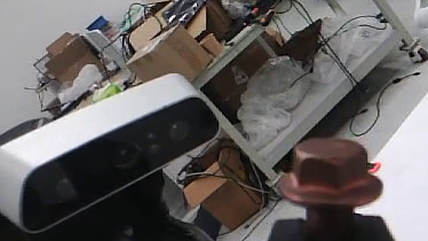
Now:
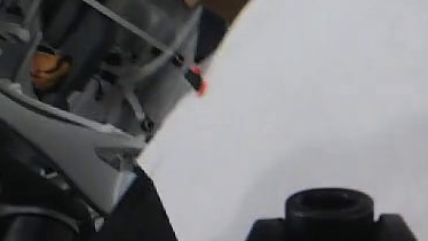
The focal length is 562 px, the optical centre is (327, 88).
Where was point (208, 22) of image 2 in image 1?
[205, 220]
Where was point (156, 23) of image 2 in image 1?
hidden
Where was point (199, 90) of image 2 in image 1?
out of view
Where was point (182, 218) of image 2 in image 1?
out of view
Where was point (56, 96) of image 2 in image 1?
out of view
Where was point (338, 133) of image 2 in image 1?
out of view
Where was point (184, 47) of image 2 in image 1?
out of view
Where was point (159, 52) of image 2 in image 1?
out of view
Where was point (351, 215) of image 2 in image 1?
on the gripper
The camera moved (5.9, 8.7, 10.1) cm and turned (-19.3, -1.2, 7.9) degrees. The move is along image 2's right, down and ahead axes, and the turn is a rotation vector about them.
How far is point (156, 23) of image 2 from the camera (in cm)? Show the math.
Match in image 1: hidden, so can't triangulate
Depth ≈ 264.9 cm
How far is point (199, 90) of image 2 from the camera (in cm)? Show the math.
Match in image 1: out of view, so can't triangulate
Depth ≈ 65.4 cm
